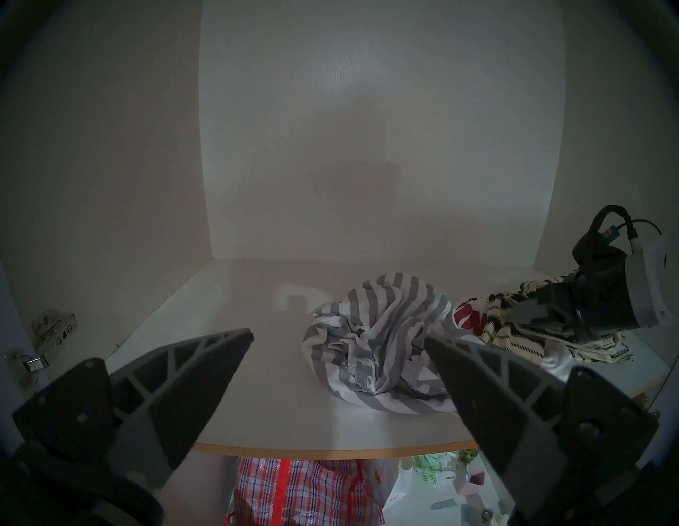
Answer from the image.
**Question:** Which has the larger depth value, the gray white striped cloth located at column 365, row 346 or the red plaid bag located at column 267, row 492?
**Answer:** The red plaid bag.

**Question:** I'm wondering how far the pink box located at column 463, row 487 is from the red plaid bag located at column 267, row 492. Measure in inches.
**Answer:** About 26.0in, straight-line.

